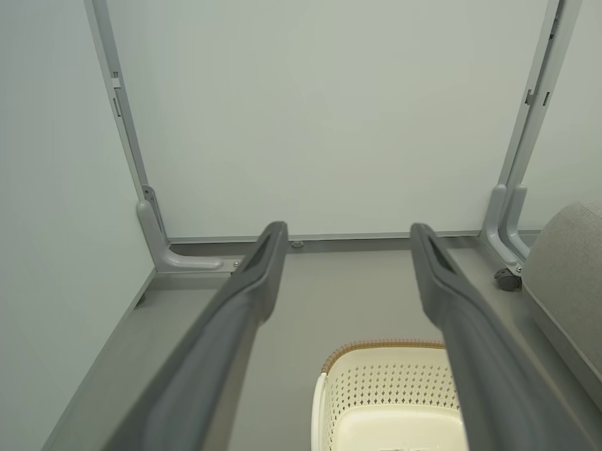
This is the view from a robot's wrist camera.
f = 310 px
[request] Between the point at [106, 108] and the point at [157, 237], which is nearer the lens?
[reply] point at [106, 108]
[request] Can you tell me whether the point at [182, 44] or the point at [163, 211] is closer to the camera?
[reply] point at [182, 44]
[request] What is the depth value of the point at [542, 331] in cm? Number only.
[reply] 59.5
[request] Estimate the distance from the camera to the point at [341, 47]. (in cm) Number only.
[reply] 64.8
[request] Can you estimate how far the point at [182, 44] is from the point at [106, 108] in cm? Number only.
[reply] 20.7
